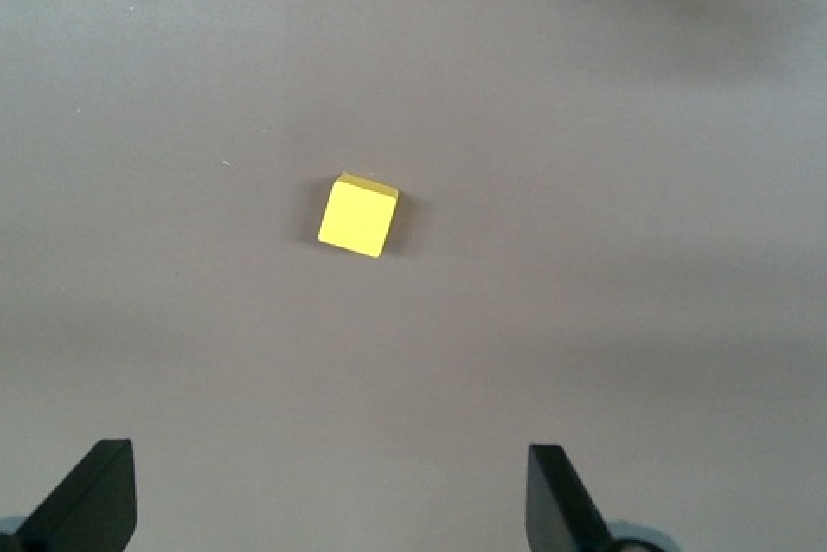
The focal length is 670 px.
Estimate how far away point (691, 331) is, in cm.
56.2
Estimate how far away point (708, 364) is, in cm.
56.6
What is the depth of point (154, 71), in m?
0.548
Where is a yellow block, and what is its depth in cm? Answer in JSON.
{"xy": [355, 224], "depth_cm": 51.3}
